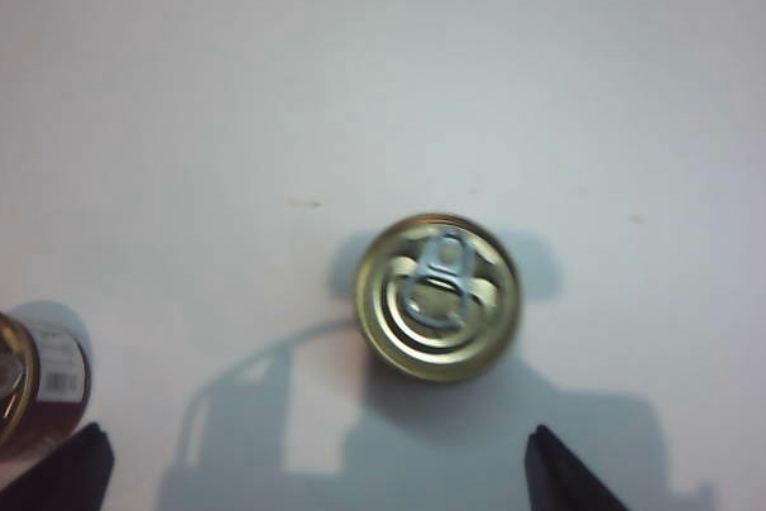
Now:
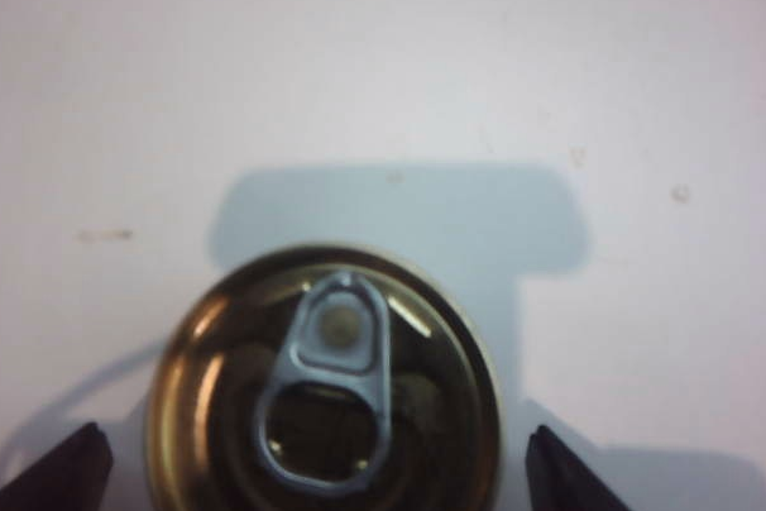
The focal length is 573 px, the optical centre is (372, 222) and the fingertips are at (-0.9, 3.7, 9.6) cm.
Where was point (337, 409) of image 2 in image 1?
[442, 290]
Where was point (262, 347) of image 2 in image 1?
[407, 258]
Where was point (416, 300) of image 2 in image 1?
[487, 246]
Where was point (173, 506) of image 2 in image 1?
[361, 324]
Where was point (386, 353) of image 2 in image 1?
[470, 268]
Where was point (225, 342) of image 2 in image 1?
[391, 254]
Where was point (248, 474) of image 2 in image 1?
[399, 314]
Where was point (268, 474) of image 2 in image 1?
[409, 315]
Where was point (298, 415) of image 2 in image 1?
[424, 291]
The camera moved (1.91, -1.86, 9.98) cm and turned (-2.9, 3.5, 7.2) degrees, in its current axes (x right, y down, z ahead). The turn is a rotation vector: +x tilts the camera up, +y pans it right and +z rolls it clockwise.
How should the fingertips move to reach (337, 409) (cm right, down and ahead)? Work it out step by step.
Same point in image 1: (442, 290)
Lens distortion: small
Corrected for the turn = (442, 290) rotated by (2.9, -3.5, -7.2) degrees = (413, 253)
Disparity in y = 253 − 409 = -156 px
Pixels from centre = 253 − 222 = 31 px
Depth = (focal length × move down − pixels from centre × move ahead) ÷ disparity = (573 × (-1.86) − 31 × 9.98) ÷ (-156) = (-1065.78 − 309.38) ÷ (-156) = -1375.16 ÷ (-156) = 8.8 cm
Right of the camera = (x − centre x) × depth ÷ focal length = (337 − 372) × 8.8 ÷ 573 = -0.5 cm
Down from the camera = (y − centre y) × depth ÷ focal length = (409 − 222) × 8.8 ÷ 573 = 2.9 cm
From the fingertips = (right, down, depth) − fingertips = (-0.5, 2.9, 8.8) − (-0.9, 3.7, 9.6) = (0.4, -0.8, -0.8) cm
Is that point where the fingertips would close? maybe
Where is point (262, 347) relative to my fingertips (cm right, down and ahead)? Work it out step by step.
Same point in image 1: (407, 258)
Lens distortion: small
Corrected for the turn = (407, 258) rotated by (2.9, -3.5, -7.2) degrees = (374, 227)
Disparity in y = 227 − 347 = -120 px
Pixels from centre = 227 − 222 = 5 px
Depth = (focal length × move down − pixels from centre × move ahead) ÷ disparity = (573 × (-1.86) − 5 × 9.98) ÷ (-120) = (-1065.78 − 49.9) ÷ (-120) = -1115.68 ÷ (-120) = 9.3 cm
Right of the camera = (x − centre x) × depth ÷ focal length = (262 − 372) × 9.3 ÷ 573 = -1.8 cm
Down from the camera = (y − centre y) × depth ÷ focal length = (347 − 222) × 9.3 ÷ 573 = 2.0 cm
From the fingertips = (right, down, depth) − fingertips = (-1.8, 2.0, 9.3) − (-0.9, 3.7, 9.6) = (-0.9, -1.7, -0.3) cm
Is that point where the fingertips would close? maybe
